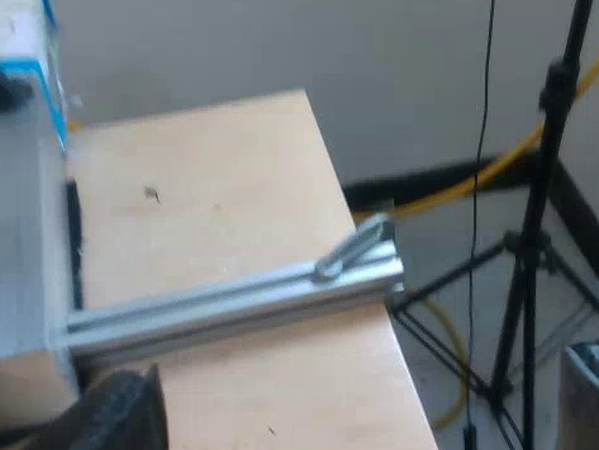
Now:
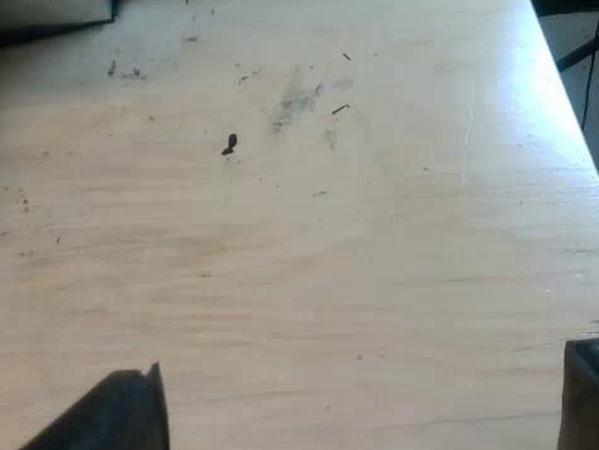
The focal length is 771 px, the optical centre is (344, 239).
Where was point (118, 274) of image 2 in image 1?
out of view
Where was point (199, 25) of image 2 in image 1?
hidden
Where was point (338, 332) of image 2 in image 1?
out of view
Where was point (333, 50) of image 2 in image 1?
[261, 424]
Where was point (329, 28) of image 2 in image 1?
[256, 402]
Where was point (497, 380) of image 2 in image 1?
out of view
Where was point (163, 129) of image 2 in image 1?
out of view
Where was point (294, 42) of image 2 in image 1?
[229, 419]
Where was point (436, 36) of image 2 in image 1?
[339, 402]
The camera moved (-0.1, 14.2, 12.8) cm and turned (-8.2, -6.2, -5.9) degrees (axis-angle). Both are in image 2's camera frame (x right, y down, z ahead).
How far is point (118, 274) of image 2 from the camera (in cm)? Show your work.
In image 1: out of view, so can't triangulate
Depth ≈ 32.6 cm
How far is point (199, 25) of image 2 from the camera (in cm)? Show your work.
In image 1: hidden, so can't triangulate
Depth ≈ 41.3 cm
